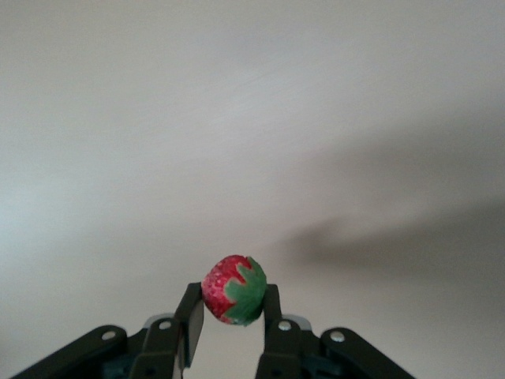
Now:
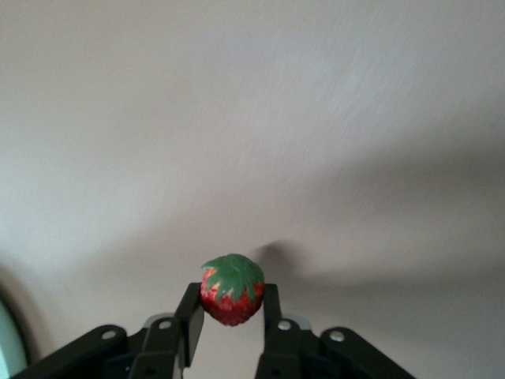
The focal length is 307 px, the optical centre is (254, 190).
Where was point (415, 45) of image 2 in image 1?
[206, 257]
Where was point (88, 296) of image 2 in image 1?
[17, 350]
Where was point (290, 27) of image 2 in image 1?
[149, 228]
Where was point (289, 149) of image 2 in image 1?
[149, 288]
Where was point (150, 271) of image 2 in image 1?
[66, 339]
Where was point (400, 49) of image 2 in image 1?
[200, 256]
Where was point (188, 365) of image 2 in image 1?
on the gripper
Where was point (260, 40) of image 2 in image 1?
[133, 229]
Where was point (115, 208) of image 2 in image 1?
[41, 297]
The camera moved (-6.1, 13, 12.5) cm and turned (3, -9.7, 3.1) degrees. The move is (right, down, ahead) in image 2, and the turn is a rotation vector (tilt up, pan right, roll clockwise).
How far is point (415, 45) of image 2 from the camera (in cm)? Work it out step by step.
In image 1: (206, 257)
Lens distortion: small
With the camera's turn undone = (206, 257) rotated by (-3, 9.7, -3.1) degrees = (262, 274)
Parallax in y = 274 − 45 = 229 px
Pixels from centre = 274 − 190 = 84 px
Depth = (focal length × move down − pixels from centre × move ahead) ÷ parallax = (307 × 13 − 84 × 12.5) ÷ 229 = (3991 − 1050) ÷ 229 = 2941 ÷ 229 = 12.8 cm
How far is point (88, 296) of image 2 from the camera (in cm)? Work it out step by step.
In image 1: (17, 350)
Lens distortion: small
With the camera's turn undone = (17, 350) rotated by (-3, 9.7, -3.1) degrees = (94, 363)
Parallax in y = 363 − 296 = 67 px
Pixels from centre = 363 − 190 = 173 px
Depth = (focal length × move down − pixels from centre × move ahead) ÷ parallax = (307 × 13 − 173 × 12.5) ÷ 67 = (3991 − 2162.5) ÷ 67 = 1828.5 ÷ 67 = 27.3 cm
